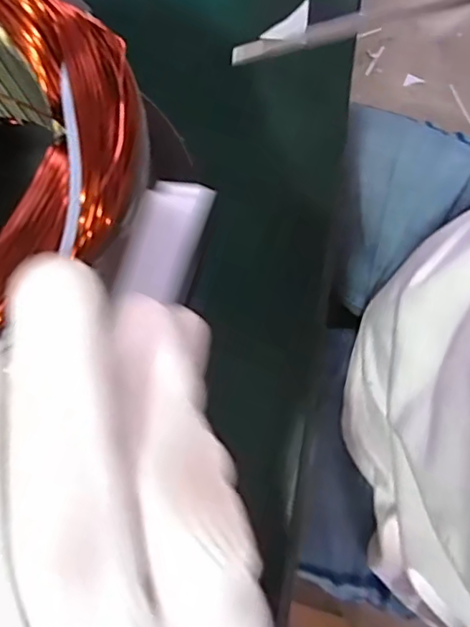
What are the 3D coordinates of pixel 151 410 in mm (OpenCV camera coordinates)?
(-18, 18, 124)

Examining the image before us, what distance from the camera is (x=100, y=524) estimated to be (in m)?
0.108

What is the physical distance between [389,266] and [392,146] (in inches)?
4.49

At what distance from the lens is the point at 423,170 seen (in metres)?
0.511

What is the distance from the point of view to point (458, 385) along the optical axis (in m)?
0.343

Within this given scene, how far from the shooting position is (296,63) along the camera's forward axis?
0.321 meters

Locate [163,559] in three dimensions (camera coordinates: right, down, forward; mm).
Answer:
(-14, 44, 123)

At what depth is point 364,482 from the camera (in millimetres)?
492

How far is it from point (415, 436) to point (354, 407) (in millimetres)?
99

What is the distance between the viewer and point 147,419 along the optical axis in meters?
0.122

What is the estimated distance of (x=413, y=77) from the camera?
1.113 meters

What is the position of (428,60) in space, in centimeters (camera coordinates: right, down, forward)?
(41.2, -54.4, 111.7)

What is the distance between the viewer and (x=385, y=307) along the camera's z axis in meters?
0.460

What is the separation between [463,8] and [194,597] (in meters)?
1.296

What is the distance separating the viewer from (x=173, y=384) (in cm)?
13.0

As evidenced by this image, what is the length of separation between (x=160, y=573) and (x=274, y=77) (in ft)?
0.926

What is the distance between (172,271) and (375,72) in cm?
112.1

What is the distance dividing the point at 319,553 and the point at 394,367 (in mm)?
189
